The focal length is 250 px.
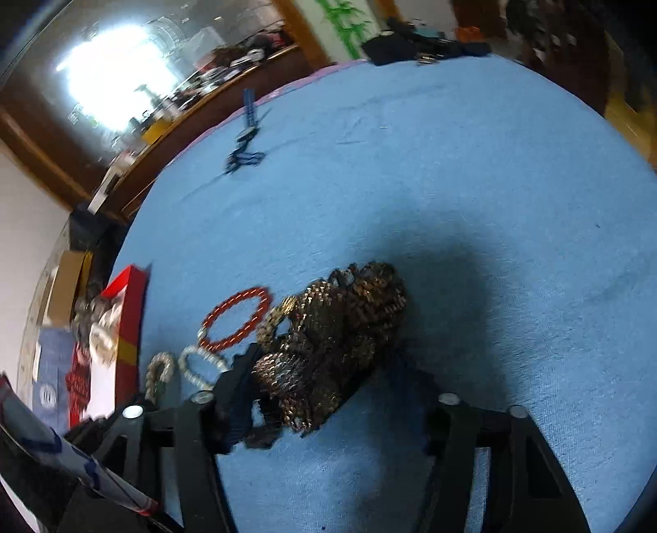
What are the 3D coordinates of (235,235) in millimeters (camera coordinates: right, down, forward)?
(-88, -48, 237)

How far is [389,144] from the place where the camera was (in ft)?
0.681

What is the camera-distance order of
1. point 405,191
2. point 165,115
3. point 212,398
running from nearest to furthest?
point 212,398 → point 405,191 → point 165,115

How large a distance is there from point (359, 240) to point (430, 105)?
203 millimetres

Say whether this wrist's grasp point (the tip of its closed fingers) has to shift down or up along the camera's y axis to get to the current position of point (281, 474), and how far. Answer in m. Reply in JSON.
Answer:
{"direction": "down", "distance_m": 0.078}

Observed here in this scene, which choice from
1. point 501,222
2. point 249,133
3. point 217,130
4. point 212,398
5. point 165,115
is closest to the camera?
point 212,398

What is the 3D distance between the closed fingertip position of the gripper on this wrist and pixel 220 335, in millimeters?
100

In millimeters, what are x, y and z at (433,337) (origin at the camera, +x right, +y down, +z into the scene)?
(57, 29, 122)

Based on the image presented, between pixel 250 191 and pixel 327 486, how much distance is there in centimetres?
28.4

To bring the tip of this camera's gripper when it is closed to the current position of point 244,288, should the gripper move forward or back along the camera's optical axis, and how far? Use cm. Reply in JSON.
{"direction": "forward", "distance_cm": 6.8}

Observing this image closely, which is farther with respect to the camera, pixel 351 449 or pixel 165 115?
pixel 165 115

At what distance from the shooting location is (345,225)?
18.2 centimetres

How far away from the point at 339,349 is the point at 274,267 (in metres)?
0.107

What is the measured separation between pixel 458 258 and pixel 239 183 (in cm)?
26.7

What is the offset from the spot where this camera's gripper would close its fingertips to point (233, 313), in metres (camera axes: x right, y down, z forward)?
(-0.073, -0.012, 0.061)

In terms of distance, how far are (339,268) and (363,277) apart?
0.161 feet

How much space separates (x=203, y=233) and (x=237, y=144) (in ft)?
0.683

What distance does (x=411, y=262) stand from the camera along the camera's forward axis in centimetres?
14.7

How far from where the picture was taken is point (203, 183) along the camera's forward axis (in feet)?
1.153

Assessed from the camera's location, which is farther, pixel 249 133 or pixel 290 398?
pixel 249 133

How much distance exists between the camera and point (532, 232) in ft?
0.384

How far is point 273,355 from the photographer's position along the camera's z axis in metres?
0.098

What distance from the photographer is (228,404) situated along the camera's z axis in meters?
0.072

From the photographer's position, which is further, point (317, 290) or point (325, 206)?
point (325, 206)

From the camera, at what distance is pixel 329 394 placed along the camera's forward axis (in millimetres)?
101

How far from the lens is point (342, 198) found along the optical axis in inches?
7.76

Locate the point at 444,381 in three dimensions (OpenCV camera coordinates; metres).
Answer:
(0.060, 0.049, 0.109)
